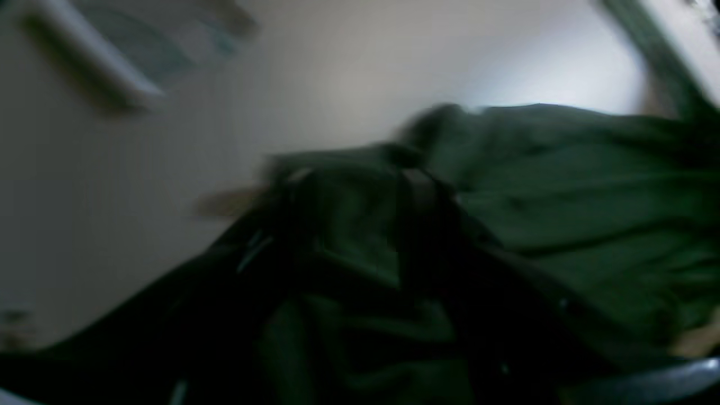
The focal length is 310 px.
Of the spot at pixel column 540, row 34 and the spot at pixel column 388, row 218, which one is farther from the camera?
Options: the spot at pixel column 540, row 34 | the spot at pixel column 388, row 218
the spot at pixel column 540, row 34
Which is at less depth: the spot at pixel column 290, row 73 or the spot at pixel column 117, row 251?
Options: the spot at pixel column 117, row 251 | the spot at pixel column 290, row 73
the spot at pixel column 117, row 251
From the camera, how far is the spot at pixel column 661, row 100?
Options: 328 millimeters | 157 millimeters | 36 millimeters | 75 millimeters
328 millimeters
